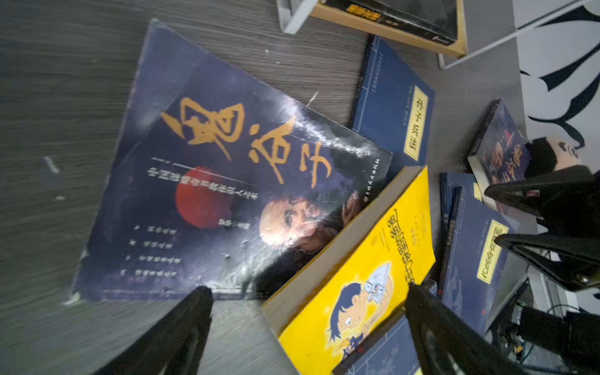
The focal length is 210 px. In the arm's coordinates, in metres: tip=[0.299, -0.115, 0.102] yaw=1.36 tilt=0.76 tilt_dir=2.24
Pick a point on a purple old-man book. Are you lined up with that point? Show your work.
Purple old-man book: at (227, 182)
Where the gripper would land, going straight down: (254, 260)
Gap right in the picture ≈ -0.023 m
Gap up in the picture ≈ 0.054 m
Picture right, in the arm's axes = (cos(yaw), sin(yaw)) = (cos(1.36), sin(1.36)) = (0.209, 0.978)
Picture up, in the arm's axes = (-sin(yaw), cos(yaw)) = (-0.978, 0.209)
Move = gap right × picture right + gap up × picture up = -0.023 × (0.209, 0.978) + 0.054 × (-0.978, 0.209) = (-0.058, -0.011) m
New position = tip + move = (0.299, -0.115) + (-0.058, -0.011) = (0.241, -0.126) m
Distance to move = √((-0.058)² + (-0.011)²) = 0.059 m
Lined up (within 0.02 m)? 0.059 ≥ 0.02, so no
